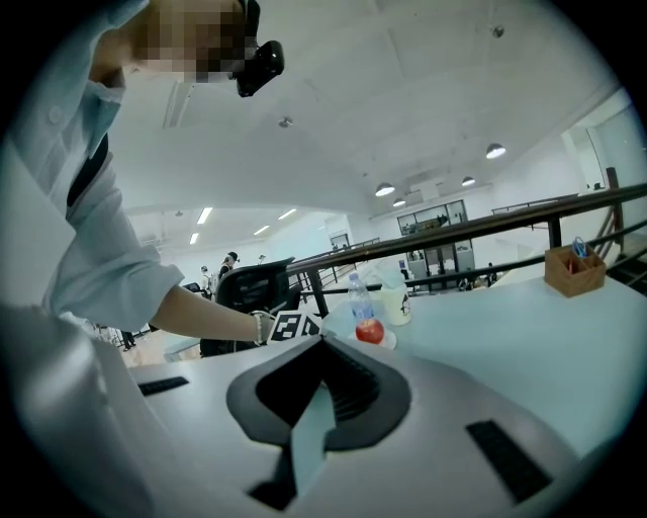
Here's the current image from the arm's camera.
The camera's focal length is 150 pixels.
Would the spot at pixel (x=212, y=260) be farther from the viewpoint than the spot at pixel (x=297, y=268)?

yes

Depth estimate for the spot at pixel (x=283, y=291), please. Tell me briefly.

Looks like 20 inches.

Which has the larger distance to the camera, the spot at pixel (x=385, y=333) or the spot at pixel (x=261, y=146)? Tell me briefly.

The spot at pixel (x=261, y=146), I'd say.

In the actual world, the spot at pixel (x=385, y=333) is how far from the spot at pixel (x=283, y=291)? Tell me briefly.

About 14 inches, straight-line.

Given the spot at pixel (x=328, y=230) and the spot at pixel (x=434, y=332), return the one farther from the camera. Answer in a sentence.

The spot at pixel (x=328, y=230), it's more distant.

